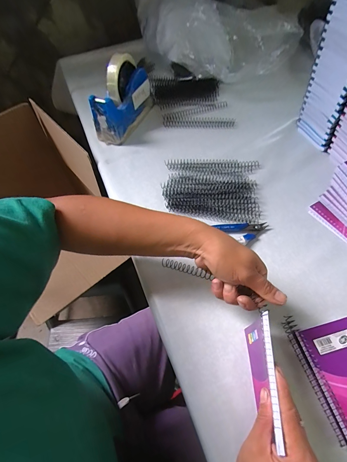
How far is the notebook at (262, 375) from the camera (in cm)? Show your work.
Endpoints: (261, 310), (280, 457)
Physical size ~ 16.7 cm
Size in pixels = sqrt((280 - 261)**2 + (457 - 310)**2) = 148 px
Focal length ~ 260 px
Depth = focal length * physical size / size in pixels = 260 * 16.7 / 148 = 29.3 cm
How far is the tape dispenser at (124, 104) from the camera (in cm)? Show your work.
Endpoints: (142, 67), (100, 141)
Physical size ~ 17.8 cm
Size in pixels = sqrt((142 - 100)**2 + (141 - 67)**2) = 85 px
Depth = focal length * physical size / size in pixels = 260 * 17.8 / 85 = 54.4 cm
